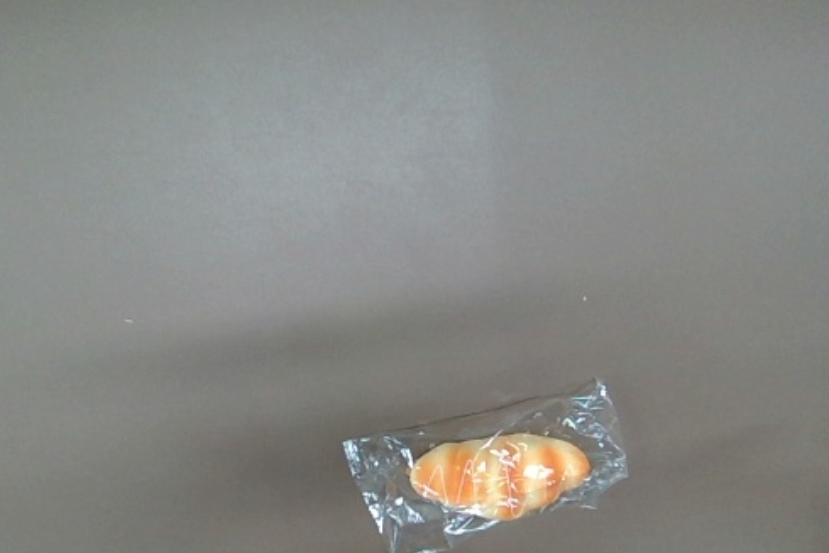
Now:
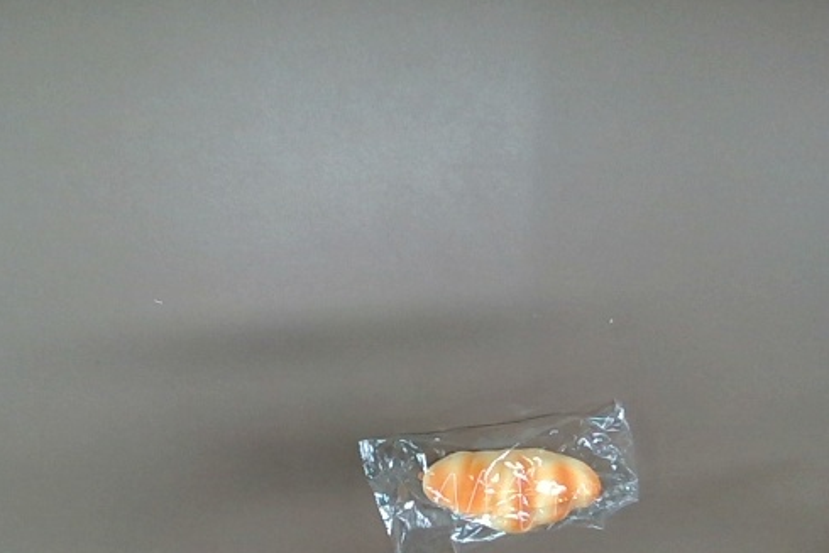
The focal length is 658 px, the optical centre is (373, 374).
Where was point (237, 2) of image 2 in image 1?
[178, 12]
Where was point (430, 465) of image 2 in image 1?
[416, 460]
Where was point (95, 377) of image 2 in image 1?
[73, 402]
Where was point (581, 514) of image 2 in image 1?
[572, 495]
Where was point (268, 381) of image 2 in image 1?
[246, 390]
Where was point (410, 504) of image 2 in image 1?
[399, 501]
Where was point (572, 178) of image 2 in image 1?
[532, 159]
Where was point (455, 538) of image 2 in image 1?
[449, 530]
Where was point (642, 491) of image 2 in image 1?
[630, 466]
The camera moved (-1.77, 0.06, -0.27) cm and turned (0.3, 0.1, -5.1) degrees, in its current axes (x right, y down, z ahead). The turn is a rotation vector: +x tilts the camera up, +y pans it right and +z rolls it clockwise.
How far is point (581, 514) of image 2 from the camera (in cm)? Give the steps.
In image 1: (572, 495)
Lens distortion: small
Corrected for the turn = (572, 495) rotated by (-0.3, -0.1, 5.1) degrees = (559, 516)
Disparity in x = 559 - 581 = -22 px
Pixels from centre = 559 - 373 = 186 px
Depth = (focal length * move right - pixels from centre * move ahead) / disparity = (658 * (-1.77) - 186 * (-0.27)) / (-22) = (-1164.66 - (-50.22)) / (-22) = -1114.44 / (-22) = 50.7 cm
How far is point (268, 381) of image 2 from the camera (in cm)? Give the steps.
In image 1: (246, 390)
Lens distortion: small
Corrected for the turn = (246, 390) rotated by (-0.3, -0.1, 5.1) degrees = (244, 382)
Disparity in x = 244 - 268 = -24 px
Pixels from centre = 244 - 373 = -129 px
Depth = (focal length * move right - pixels from centre * move ahead) / disparity = (658 * (-1.77) - (-129) * (-0.27)) / (-24) = (-1164.66 - 34.83) / (-24) = -1199.49 / (-24) = 50.0 cm
